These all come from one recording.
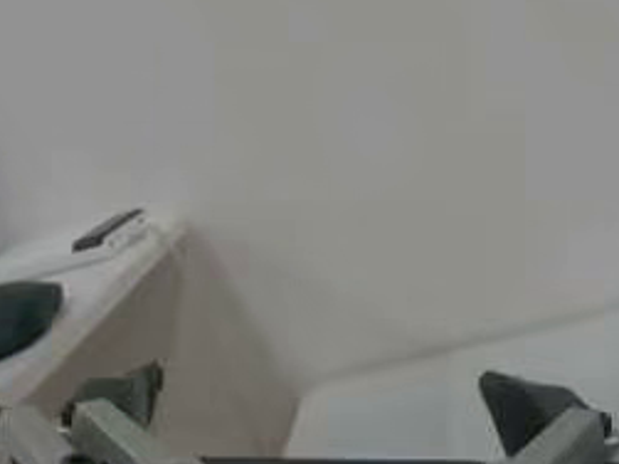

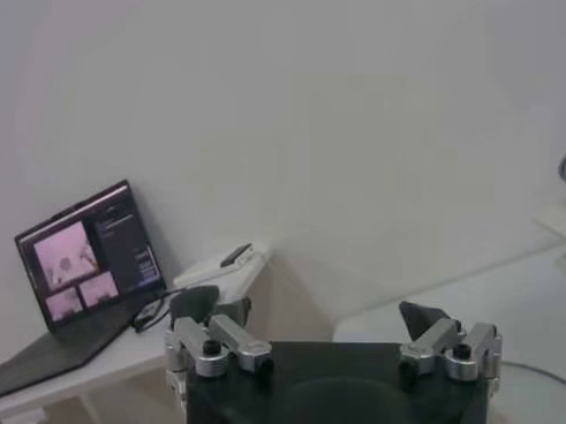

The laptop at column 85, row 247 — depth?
0.890 metres.

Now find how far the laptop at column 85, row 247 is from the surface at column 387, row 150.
0.697 metres.

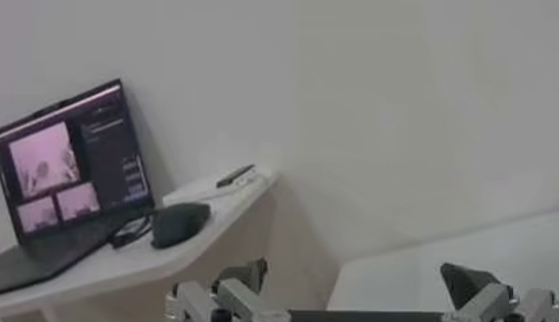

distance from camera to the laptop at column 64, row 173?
0.950 metres.

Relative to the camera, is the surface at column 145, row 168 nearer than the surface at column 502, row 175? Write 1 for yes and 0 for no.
0

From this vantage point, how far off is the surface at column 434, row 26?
0.671 metres.

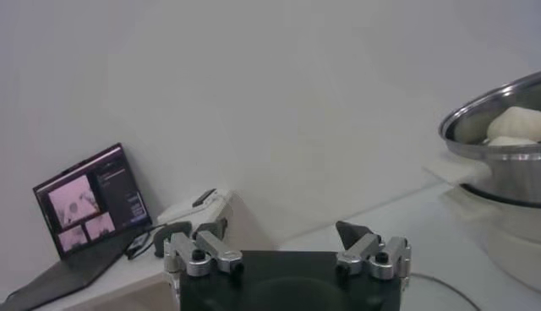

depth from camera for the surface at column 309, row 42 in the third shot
0.746 metres.

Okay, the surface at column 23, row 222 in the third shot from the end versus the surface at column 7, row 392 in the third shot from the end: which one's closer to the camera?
The surface at column 7, row 392 in the third shot from the end.

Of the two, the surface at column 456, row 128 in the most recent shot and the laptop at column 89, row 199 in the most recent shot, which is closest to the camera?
The surface at column 456, row 128 in the most recent shot.

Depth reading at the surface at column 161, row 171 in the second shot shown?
0.823 metres.

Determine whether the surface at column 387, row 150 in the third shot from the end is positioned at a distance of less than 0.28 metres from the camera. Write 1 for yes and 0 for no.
0

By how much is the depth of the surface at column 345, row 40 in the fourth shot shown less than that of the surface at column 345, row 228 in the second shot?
0.099 metres.

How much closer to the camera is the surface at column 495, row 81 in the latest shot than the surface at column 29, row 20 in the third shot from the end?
0.190 metres.

